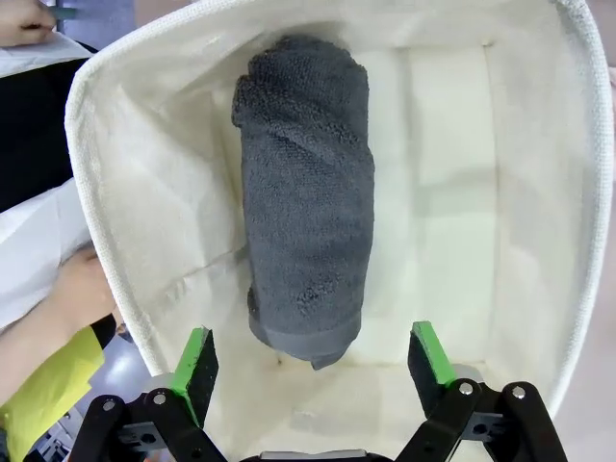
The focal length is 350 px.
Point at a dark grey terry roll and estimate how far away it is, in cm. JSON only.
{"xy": [306, 192], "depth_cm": 18.0}
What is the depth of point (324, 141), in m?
0.170
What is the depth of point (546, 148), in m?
0.140
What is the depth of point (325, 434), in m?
0.240
